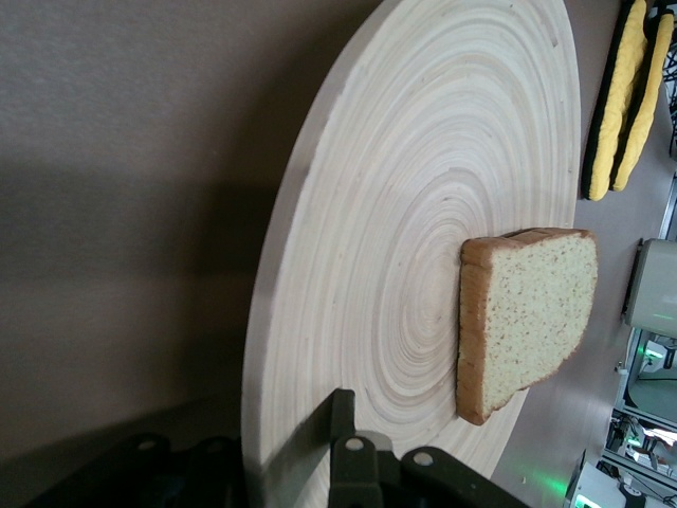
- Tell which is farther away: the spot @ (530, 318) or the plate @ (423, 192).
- The spot @ (530, 318).
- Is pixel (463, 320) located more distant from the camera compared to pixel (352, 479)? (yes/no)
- Yes.
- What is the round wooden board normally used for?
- Serving or cutting food
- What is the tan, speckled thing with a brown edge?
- It is sliced bread.
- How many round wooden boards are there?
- Just one
